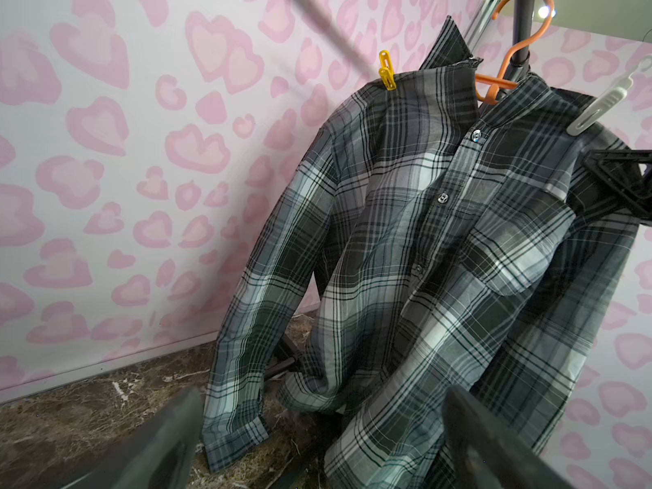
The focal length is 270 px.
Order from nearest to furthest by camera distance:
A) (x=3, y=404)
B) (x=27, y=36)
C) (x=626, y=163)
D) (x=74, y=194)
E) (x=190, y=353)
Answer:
(x=27, y=36), (x=626, y=163), (x=74, y=194), (x=3, y=404), (x=190, y=353)

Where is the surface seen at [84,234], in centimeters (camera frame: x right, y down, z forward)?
(-32.2, -1.3, 35.7)

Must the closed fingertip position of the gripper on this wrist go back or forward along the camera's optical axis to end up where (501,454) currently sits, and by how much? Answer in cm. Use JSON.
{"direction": "back", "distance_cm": 2.7}

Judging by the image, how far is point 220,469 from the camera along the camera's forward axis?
412mm

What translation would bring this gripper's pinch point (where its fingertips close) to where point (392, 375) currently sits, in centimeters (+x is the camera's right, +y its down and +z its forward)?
(7.5, 8.7, 21.1)

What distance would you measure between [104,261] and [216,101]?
0.27 m

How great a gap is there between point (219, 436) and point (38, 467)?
20.6 centimetres

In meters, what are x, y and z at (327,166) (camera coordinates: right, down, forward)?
(0.000, -0.096, 0.361)

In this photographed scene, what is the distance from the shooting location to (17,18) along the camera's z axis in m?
0.24

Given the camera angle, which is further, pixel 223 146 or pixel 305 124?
pixel 305 124

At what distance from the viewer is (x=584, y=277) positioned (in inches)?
11.42

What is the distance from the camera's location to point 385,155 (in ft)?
1.11

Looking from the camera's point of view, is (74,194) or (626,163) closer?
(626,163)

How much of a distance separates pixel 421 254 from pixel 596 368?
61.4cm

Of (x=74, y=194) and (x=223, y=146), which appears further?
(x=223, y=146)

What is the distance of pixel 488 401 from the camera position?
1.008 feet

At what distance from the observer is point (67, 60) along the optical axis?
0.889ft

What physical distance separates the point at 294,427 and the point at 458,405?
531mm

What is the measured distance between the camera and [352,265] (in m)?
0.34

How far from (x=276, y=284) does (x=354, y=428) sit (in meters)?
0.19

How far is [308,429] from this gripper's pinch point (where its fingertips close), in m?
0.53

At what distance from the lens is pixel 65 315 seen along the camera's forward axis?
1.281ft

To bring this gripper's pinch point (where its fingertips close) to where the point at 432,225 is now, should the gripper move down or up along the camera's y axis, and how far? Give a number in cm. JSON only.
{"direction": "up", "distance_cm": 7.1}

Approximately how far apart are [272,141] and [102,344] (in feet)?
1.44

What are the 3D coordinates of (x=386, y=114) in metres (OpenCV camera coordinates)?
(0.076, -0.154, 0.346)

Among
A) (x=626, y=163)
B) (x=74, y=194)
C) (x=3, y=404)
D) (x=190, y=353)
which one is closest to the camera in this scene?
(x=626, y=163)

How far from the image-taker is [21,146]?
0.28 meters
